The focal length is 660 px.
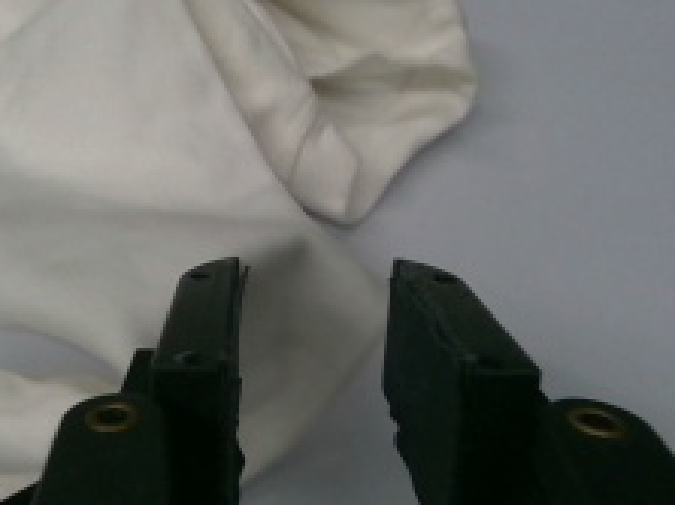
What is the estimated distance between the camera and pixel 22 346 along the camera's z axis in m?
0.173

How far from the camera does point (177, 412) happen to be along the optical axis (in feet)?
0.234

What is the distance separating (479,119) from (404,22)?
40 mm

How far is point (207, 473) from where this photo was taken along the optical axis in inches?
2.84

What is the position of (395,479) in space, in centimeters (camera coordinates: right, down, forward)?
(1.3, 5.3, 15.6)

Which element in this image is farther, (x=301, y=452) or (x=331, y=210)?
(x=331, y=210)

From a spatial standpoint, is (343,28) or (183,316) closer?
(183,316)

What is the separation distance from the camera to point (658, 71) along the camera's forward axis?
0.239 m

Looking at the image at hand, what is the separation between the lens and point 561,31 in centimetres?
24.9

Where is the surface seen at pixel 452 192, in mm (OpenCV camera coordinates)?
(34, -18, 205)

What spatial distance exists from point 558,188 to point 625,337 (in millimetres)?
50

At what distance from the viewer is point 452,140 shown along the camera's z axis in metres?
0.217

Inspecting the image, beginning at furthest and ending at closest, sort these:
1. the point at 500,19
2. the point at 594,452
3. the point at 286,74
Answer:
1. the point at 500,19
2. the point at 286,74
3. the point at 594,452

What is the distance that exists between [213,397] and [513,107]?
0.182m

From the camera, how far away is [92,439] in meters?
0.062

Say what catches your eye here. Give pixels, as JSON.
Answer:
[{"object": "sleeve cloth", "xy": [65, 128]}]

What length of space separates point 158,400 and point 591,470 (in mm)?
44

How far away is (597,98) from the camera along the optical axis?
0.756 feet
